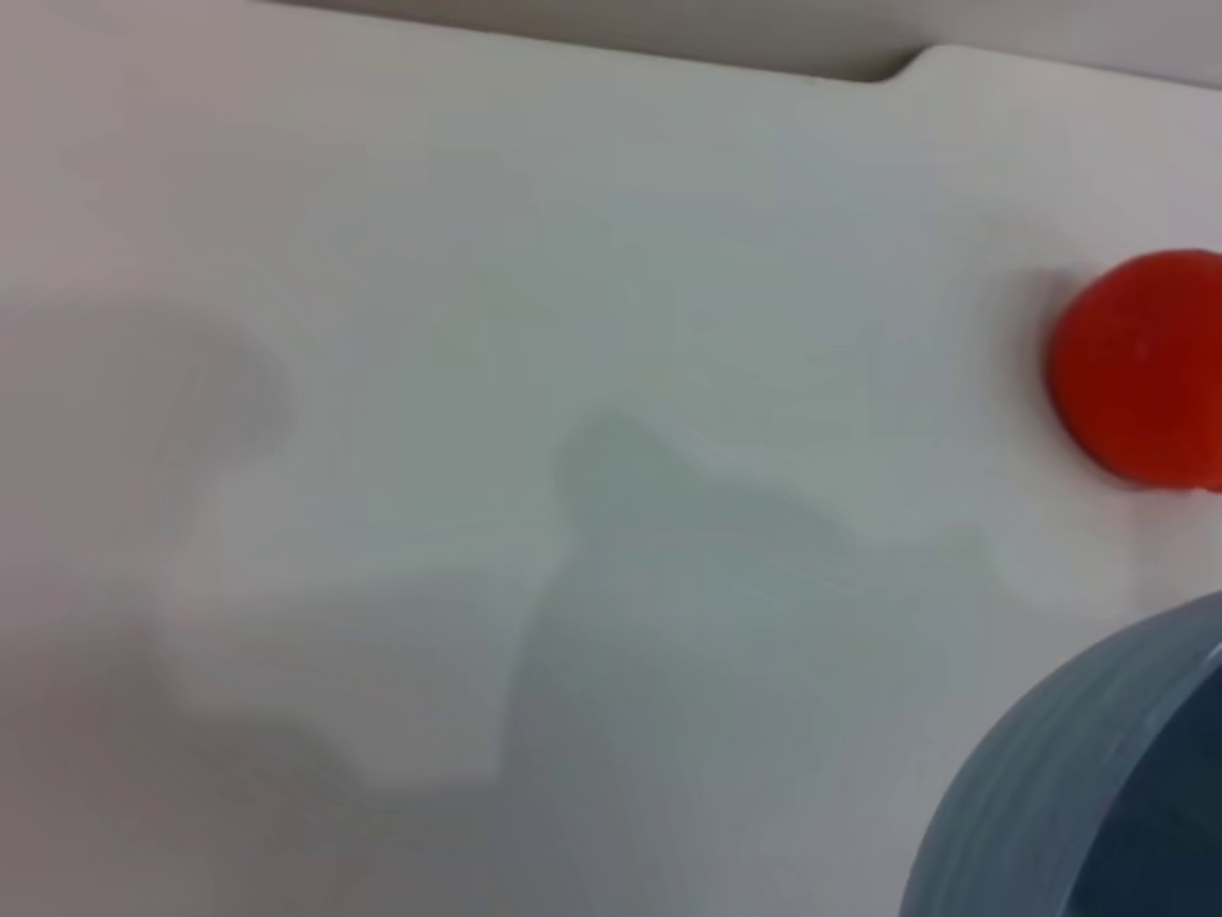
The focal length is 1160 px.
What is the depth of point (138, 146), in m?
0.27
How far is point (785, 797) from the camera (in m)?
0.29
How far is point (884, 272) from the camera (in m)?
0.38
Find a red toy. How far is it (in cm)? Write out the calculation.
Pixel: (1135, 352)
Edges: (1134, 260), (1134, 480)
Apparent span = 480 - 260 = 220 px
True span: about 7.2 cm
Distance from the camera = focal length * true span / apparent span = 1160 * 7.2 / 220 = 38.0 cm
